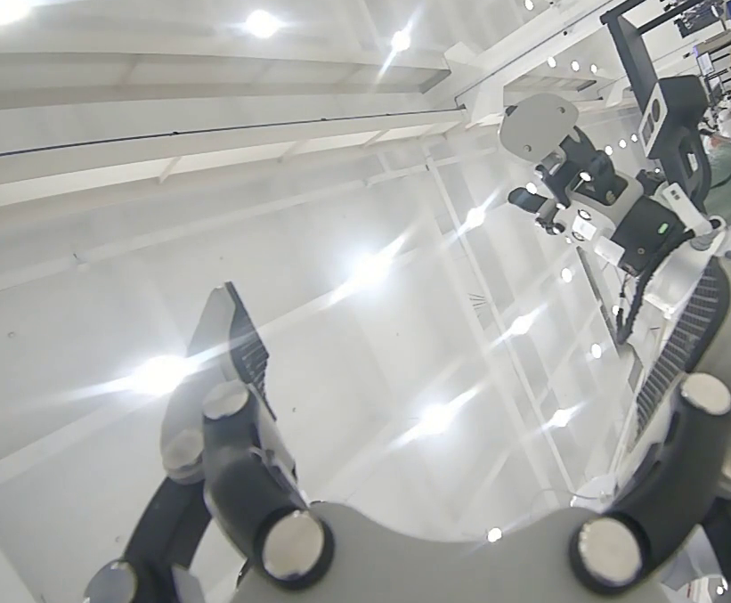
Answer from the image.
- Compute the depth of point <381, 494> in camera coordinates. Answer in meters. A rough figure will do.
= 4.5
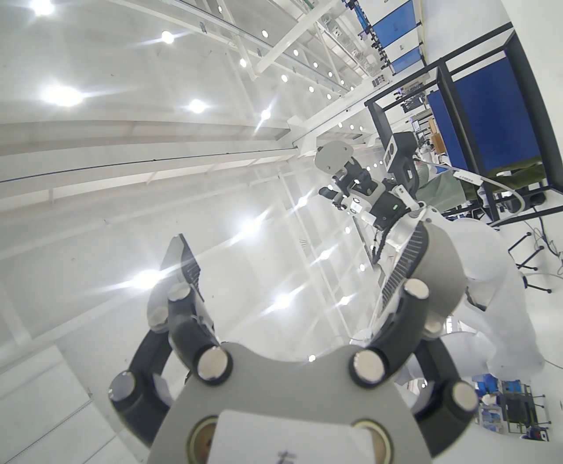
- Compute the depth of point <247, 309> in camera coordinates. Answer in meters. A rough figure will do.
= 4.4
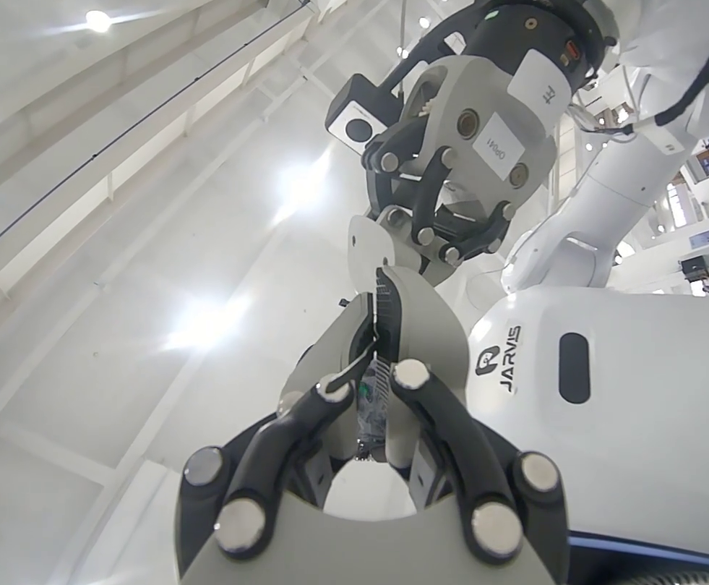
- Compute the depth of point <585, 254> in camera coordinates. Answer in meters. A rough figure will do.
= 0.5
